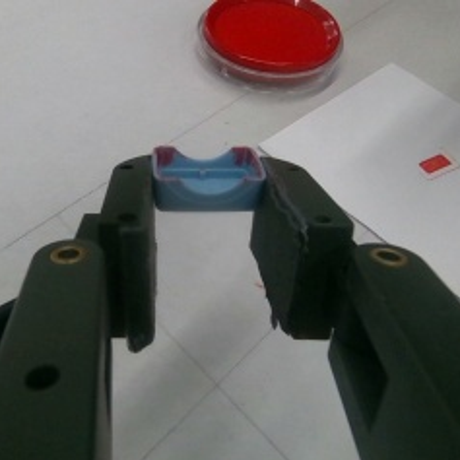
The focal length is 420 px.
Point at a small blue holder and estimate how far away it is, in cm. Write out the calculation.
Location: (214, 185)
Endpoints: (154, 178), (264, 178)
Apparent size = 264 - 154 = 110 px
Real size ≈ 2.3 cm
Depth = focal length · real size / apparent size = 420 · 2.3 / 110 = 8.8 cm
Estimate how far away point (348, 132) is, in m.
0.20
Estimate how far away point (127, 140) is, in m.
0.20
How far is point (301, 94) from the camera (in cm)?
21.9
